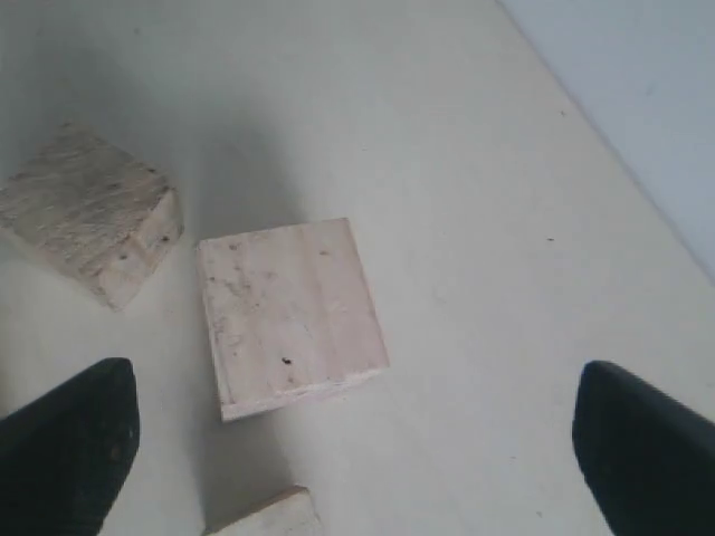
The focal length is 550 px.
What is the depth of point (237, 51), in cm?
31.3
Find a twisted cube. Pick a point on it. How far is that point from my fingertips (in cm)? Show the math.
Where the fingertips would meet: pixel (353, 392), depth ≈ 12.0 cm
Twisted cube: pixel (91, 211), depth ≈ 20.9 cm
Ahead = object depth − fingertip depth = 20.9 − 12.0 = 8.9 cm
Right of the fingertips ≈ -9.9 cm
Down from the fingertips ≈ -4.5 cm
Distance = √(ahead² + right² + down²) = √(8.9² + (-9.9)² + (-4.5)²) = 14.1 cm
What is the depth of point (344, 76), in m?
0.321
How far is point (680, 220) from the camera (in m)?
0.315
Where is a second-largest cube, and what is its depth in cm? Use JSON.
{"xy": [293, 317], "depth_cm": 19.5}
